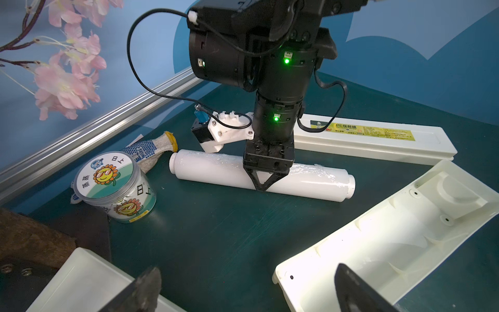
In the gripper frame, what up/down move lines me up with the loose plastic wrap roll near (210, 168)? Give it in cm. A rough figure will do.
Shift 5 cm down.
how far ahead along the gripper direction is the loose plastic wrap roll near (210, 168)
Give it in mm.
Looks like 207 mm.
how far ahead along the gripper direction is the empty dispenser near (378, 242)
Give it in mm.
Looks like 132 mm.
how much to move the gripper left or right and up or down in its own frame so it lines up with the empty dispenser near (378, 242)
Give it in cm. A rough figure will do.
You'd move 21 cm to the right and 13 cm down.
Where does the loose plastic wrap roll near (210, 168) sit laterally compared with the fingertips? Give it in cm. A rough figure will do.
Roughly 6 cm to the left.
